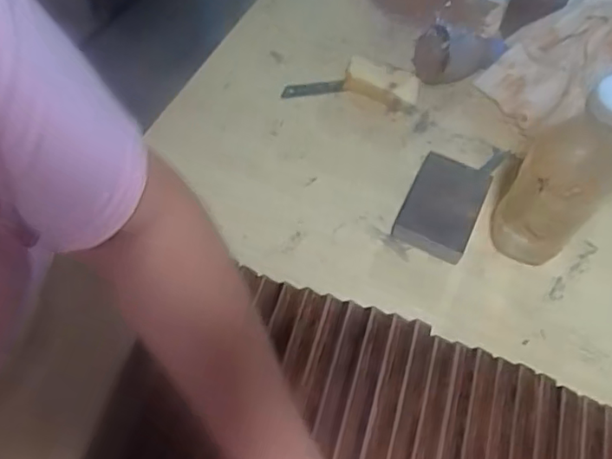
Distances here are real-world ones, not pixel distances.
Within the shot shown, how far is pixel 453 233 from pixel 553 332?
0.417 feet

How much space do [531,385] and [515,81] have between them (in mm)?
344

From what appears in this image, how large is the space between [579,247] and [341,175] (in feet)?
0.819

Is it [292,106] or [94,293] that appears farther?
[292,106]

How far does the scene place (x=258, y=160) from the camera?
61.3 cm

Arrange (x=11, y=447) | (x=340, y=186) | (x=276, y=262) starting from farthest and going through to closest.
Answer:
(x=340, y=186), (x=276, y=262), (x=11, y=447)

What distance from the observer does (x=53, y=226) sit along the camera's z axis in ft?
1.065

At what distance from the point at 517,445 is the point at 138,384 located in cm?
29.0

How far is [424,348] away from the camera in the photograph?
1.508 ft

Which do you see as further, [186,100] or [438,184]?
[186,100]

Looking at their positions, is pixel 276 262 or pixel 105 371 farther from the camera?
pixel 276 262

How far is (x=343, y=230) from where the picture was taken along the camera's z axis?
1.908 feet

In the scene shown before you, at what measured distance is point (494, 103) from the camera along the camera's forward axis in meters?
0.659

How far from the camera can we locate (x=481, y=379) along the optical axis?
453 millimetres

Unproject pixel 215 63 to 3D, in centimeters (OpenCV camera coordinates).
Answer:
(-10.2, -18.6, 65.6)

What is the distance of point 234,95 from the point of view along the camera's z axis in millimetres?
647

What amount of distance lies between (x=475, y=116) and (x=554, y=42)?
118 mm

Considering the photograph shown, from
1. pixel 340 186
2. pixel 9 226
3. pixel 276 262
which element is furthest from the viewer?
pixel 340 186

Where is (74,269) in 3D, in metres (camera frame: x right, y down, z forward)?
(-0.189, 0.033, 0.477)

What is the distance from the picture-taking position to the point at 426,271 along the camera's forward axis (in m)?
0.558

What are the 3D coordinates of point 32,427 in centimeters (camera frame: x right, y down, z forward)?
(-21.2, 15.3, 45.1)

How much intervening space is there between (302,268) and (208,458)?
193 mm

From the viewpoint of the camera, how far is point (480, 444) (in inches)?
16.97
